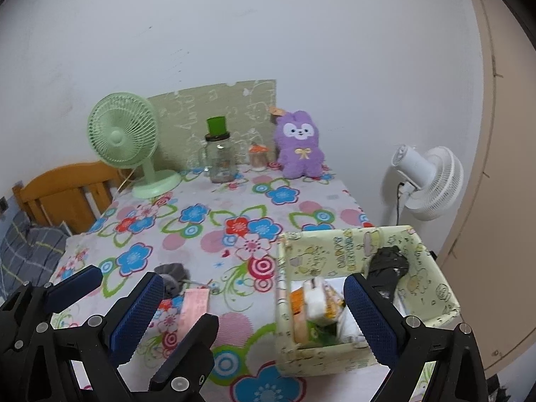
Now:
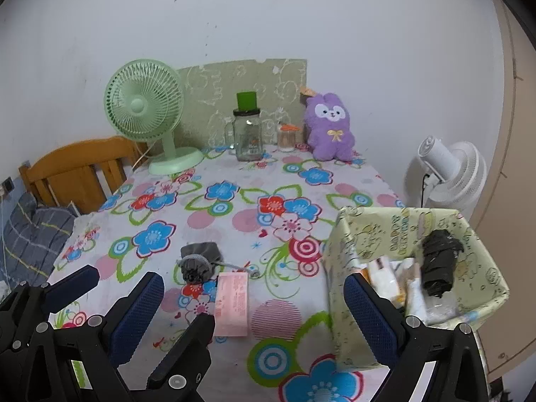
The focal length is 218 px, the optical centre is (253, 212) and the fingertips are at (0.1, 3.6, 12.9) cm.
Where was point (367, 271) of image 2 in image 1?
[302, 290]
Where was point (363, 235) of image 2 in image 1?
[306, 255]
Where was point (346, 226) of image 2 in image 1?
[281, 251]
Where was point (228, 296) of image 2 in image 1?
[191, 309]
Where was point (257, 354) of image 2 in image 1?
[213, 358]
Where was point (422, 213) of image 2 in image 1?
[367, 233]
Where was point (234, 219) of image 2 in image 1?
[202, 240]
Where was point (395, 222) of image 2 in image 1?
[337, 243]
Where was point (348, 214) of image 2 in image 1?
[287, 239]
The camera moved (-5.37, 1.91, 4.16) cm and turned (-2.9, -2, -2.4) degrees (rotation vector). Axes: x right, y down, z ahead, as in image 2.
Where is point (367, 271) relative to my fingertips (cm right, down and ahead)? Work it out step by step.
In image 1: (302, 290)
Lens distortion: too large to triangulate
Depth by eye ≈ 19.2 cm
Right of the camera ≈ 11.5 cm
Down from the camera ≈ 5.8 cm
Offset = (right, down, depth) - fingertips = (11.5, 5.8, 19.2) - (0.1, 3.6, 12.9) = (11.4, 2.2, 6.3) cm
Would the fingertips close on that exact spot? no
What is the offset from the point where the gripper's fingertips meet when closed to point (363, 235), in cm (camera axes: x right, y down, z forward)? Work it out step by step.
In image 1: (306, 255)
Lens distortion: too large to triangulate
Depth by eye ≈ 23.7 cm
Right of the camera ≈ 13.2 cm
Down from the camera ≈ 2.7 cm
Offset = (right, down, depth) - fingertips = (13.2, 2.7, 23.7) - (0.1, 3.6, 12.9) = (13.1, -0.9, 10.8) cm
Would the fingertips close on that exact spot? no
